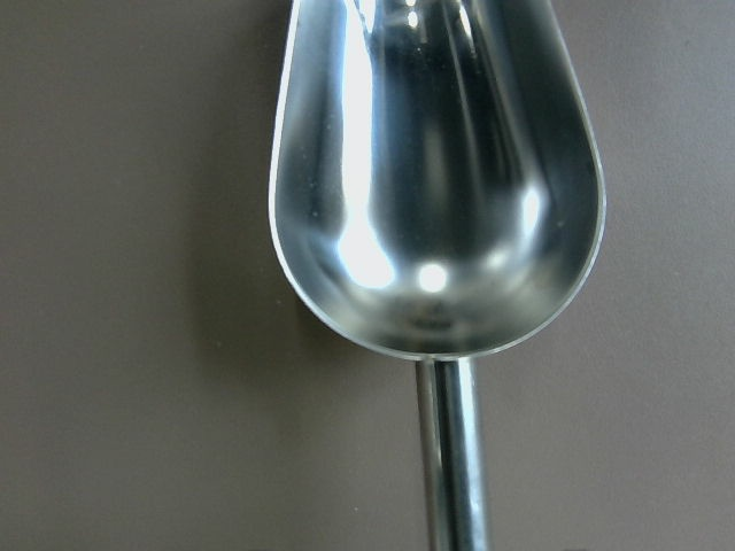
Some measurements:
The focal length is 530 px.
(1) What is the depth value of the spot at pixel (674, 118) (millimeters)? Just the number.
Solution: 185
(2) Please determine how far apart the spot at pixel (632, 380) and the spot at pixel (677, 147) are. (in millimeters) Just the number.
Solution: 84
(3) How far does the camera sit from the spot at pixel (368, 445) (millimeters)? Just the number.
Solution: 197
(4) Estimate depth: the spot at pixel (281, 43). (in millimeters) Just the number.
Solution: 189
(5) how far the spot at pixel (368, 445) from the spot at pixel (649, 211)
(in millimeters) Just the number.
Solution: 131
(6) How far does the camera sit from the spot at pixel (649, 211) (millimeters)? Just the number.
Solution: 187
